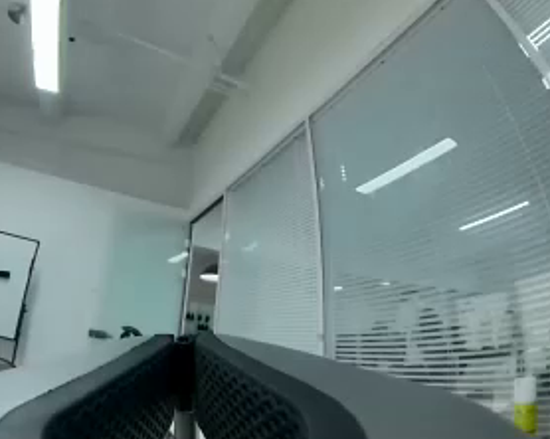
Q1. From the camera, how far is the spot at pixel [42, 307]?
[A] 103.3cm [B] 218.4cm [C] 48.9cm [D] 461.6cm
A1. B

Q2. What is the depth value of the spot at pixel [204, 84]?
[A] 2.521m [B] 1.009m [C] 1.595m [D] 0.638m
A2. A

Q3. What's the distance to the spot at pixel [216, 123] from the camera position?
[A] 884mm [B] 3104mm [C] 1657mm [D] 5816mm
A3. B

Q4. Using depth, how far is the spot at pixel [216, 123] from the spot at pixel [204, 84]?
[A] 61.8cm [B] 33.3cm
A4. A

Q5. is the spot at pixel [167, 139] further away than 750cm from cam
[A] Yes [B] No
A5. B

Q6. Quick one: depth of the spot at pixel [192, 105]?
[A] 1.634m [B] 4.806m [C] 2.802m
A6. C

